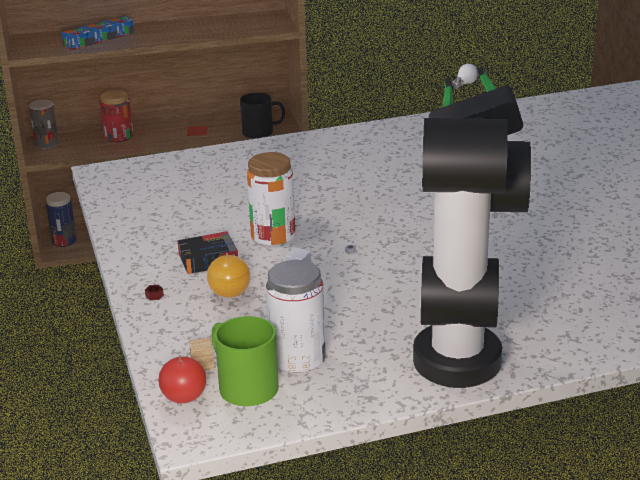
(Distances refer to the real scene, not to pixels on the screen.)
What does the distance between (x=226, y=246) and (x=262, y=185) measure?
0.118 metres

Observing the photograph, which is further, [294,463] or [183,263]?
[294,463]

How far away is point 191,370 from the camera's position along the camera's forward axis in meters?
1.650

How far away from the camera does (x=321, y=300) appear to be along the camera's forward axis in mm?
1694

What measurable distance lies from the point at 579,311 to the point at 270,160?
0.565m

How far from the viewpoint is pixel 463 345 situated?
168.3 centimetres

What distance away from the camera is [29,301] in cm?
319.0

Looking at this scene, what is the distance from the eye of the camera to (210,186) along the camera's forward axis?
2260 millimetres

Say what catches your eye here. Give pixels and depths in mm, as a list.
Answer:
- mug (246, 366): 1634 mm
- jar (297, 314): 1676 mm

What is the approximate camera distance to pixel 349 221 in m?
2.125

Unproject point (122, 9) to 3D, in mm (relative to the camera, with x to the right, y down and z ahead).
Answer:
(-533, -622, 3236)

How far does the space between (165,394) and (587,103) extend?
1.288 m

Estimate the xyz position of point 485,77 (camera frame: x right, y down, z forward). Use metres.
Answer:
(0.249, -0.244, 1.803)

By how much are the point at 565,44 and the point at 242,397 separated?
341.0 cm

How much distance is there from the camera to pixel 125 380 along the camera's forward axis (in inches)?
112.92

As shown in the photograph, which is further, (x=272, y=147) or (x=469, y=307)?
(x=272, y=147)

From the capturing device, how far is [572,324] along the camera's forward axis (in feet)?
5.977

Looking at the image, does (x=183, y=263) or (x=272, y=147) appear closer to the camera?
(x=183, y=263)
